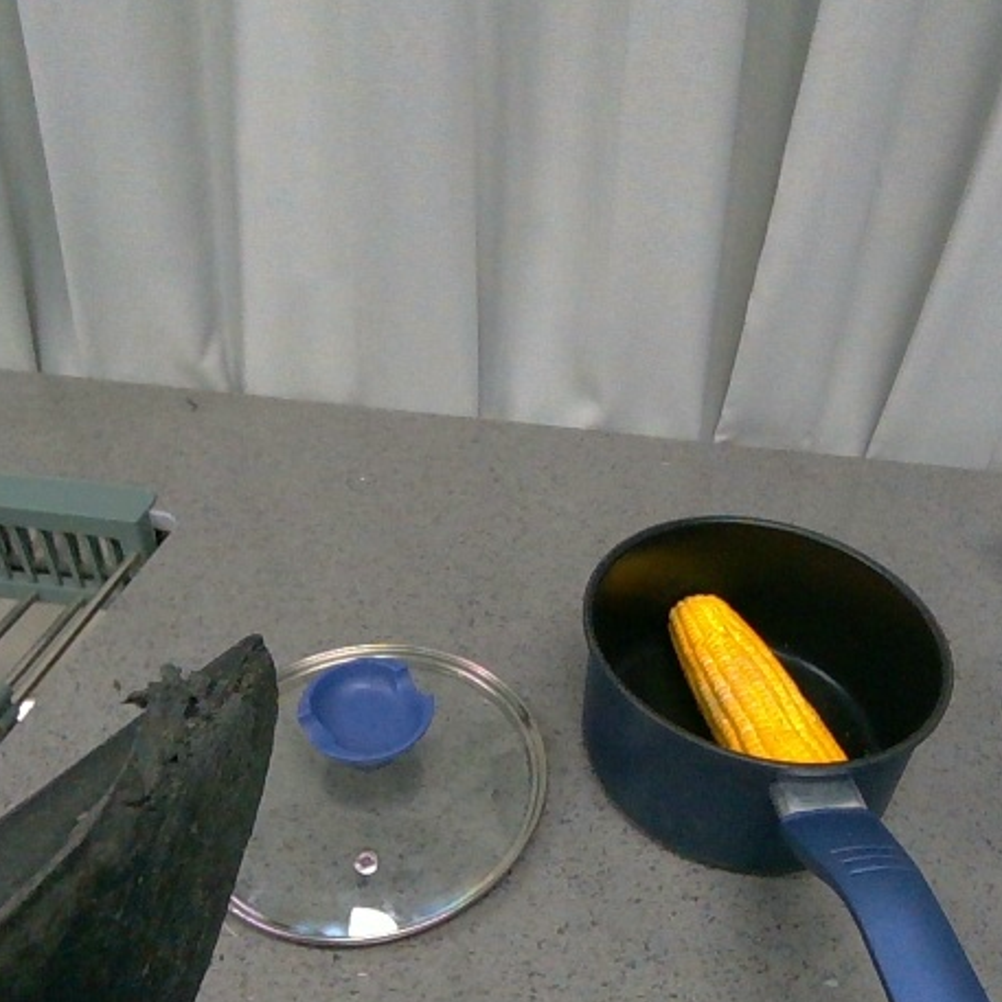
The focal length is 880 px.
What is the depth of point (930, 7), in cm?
54.5
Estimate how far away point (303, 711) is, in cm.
39.0
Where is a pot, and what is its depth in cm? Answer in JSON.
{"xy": [864, 650], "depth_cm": 45.5}
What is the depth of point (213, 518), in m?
0.60
